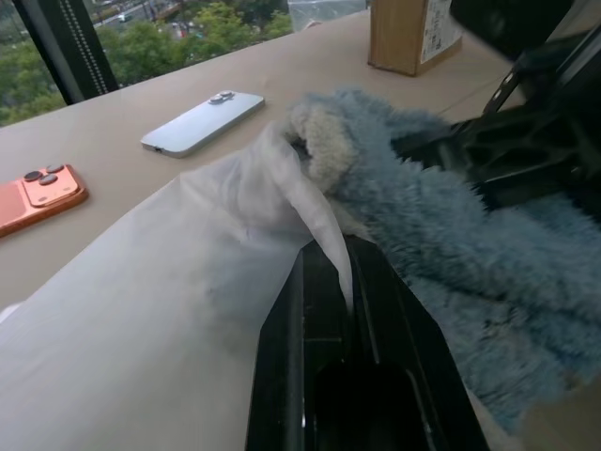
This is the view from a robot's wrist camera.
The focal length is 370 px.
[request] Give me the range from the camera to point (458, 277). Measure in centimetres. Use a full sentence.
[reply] The z-distance from the camera to point (458, 277) is 8.7cm.
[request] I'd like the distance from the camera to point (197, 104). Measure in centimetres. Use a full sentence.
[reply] Point (197, 104) is at a depth of 44.3cm.
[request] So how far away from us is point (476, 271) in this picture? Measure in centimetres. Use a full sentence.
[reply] In this image, the depth of point (476, 271) is roughly 8.5cm.
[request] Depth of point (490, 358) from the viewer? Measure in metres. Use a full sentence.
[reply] Measured from the camera, point (490, 358) is 0.087m away.
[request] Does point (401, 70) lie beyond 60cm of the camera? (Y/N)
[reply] N
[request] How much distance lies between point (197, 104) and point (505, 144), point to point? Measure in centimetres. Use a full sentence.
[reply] As the crow flies, point (197, 104) to point (505, 144) is 40.7cm.
